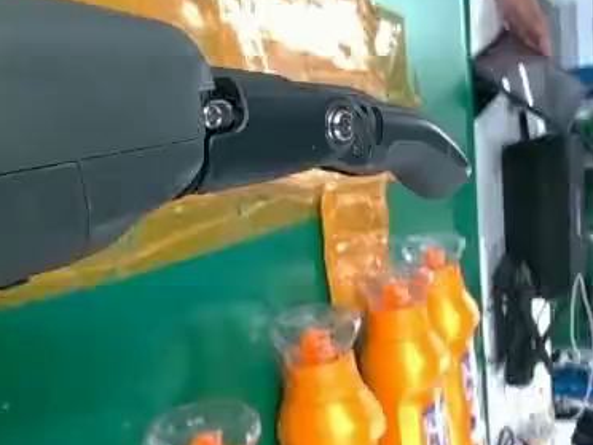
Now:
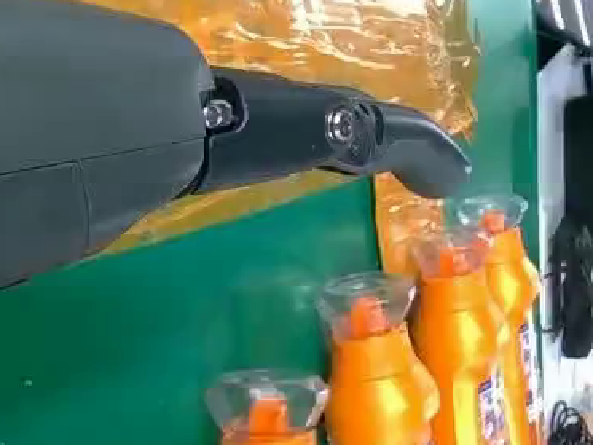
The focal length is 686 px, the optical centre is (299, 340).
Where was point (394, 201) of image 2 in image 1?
[341, 240]
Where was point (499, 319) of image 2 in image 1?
[441, 348]
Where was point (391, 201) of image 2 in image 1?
[338, 240]
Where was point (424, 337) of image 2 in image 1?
[371, 364]
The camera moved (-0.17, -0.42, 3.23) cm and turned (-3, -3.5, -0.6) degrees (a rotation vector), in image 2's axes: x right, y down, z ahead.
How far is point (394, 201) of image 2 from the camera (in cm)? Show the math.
In image 1: (341, 240)
Lens distortion: small
Corrected for the turn = (341, 240) rotated by (3, 3.5, 0.6) degrees = (385, 203)
Shift in x = 385 - 394 = -9 px, too small to triangulate
Depth ~ 47.8 cm
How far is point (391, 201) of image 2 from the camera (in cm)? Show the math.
In image 1: (338, 240)
Lens distortion: small
Corrected for the turn = (338, 240) rotated by (3, 3.5, 0.6) degrees = (382, 203)
Shift in x = 382 - 391 = -9 px, too small to triangulate
Depth ~ 47.5 cm
